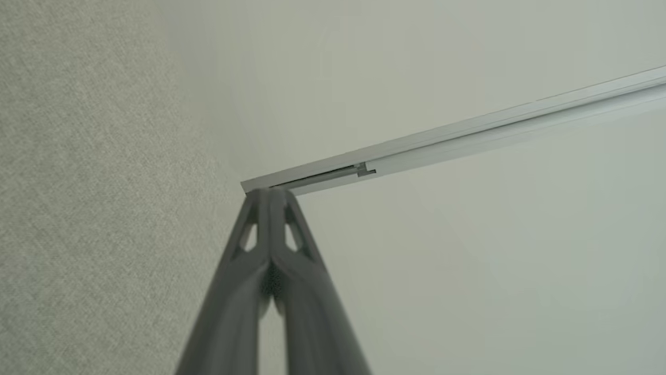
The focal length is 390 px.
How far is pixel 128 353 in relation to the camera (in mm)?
198

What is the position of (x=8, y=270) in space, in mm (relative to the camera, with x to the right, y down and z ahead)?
(-135, 35, 145)

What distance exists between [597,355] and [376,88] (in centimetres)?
75.2

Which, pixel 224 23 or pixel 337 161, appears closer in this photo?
pixel 224 23

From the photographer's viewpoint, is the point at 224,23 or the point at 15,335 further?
the point at 224,23

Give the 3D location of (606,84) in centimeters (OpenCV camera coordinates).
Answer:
(44.0, -16.7, 67.8)

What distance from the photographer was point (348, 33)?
2.092 feet

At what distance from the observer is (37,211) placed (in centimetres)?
16.3

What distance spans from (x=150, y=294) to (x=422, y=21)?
0.577 m

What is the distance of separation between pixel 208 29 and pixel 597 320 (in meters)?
0.966

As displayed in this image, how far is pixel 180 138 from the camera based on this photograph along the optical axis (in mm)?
310

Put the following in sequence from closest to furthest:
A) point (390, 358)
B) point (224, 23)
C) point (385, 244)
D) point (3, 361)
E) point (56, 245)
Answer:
point (3, 361) < point (56, 245) < point (224, 23) < point (385, 244) < point (390, 358)

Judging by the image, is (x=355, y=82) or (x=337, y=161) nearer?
(x=355, y=82)

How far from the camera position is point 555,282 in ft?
2.820

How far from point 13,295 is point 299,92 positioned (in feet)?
1.916

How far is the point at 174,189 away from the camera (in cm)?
27.7

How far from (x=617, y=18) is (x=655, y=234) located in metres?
0.413

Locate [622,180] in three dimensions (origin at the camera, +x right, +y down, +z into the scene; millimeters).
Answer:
(511, -13, 753)

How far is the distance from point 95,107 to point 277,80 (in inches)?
18.87

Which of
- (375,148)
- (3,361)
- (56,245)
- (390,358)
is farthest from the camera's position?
(390,358)

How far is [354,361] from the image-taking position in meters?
0.066

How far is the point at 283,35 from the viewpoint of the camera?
0.638m

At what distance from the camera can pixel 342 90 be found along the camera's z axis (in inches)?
26.84
